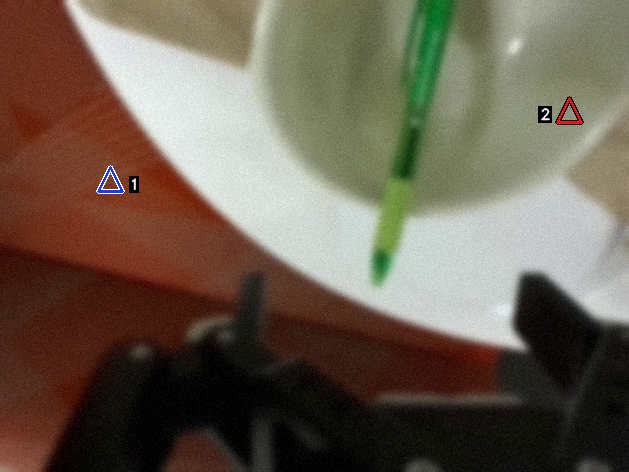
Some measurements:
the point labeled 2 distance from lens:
181mm
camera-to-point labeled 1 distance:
717mm
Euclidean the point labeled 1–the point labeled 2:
671mm
